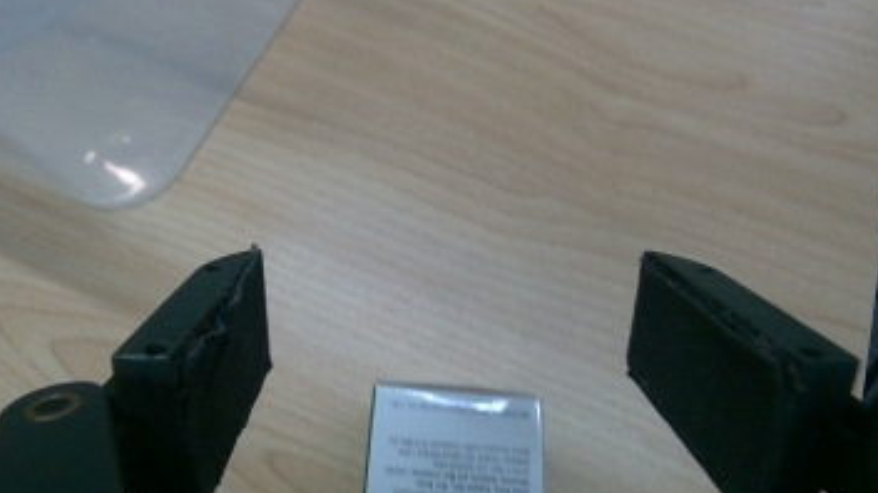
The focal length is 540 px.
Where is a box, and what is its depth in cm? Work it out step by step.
Location: (453, 464)
Edges: (366, 464), (543, 464)
Apparent size = 543 - 366 = 177 px
Actual size: about 4.4 cm
Distance = focal length * actual size / apparent size = 540 * 4.4 / 177 = 13.4 cm
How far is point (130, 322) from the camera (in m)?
0.196
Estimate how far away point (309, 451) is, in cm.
18.0
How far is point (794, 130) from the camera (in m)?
0.229
